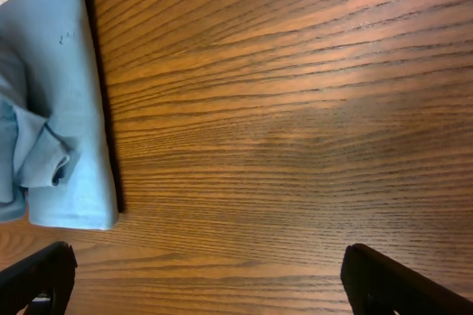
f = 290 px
The estimated depth of the shirt at (29, 125) from the camera is two hundred thirty-nine millimetres.
In the left-right direction, the shirt at (29, 125) is displaced from the claw by one hundred forty-seven millimetres to the left.
